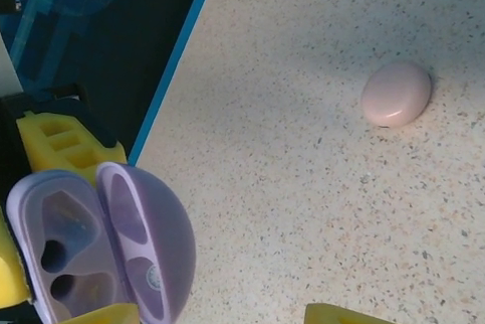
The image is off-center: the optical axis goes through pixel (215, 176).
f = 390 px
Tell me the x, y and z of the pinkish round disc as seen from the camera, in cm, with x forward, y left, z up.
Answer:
(27.1, -12.5, 5.5)
